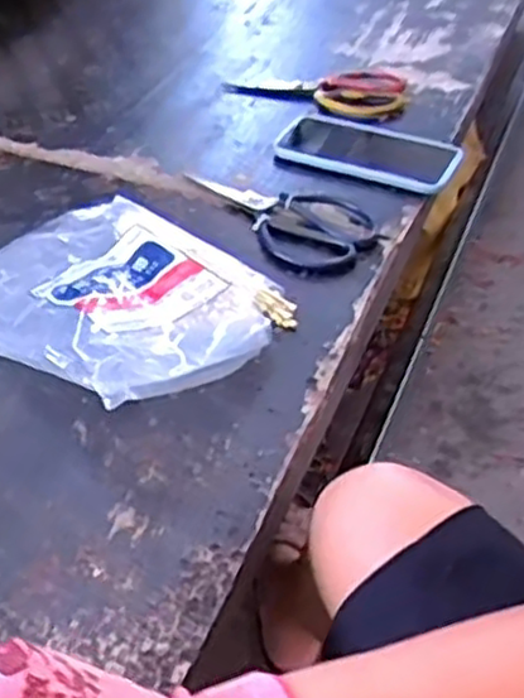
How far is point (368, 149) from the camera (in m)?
0.81
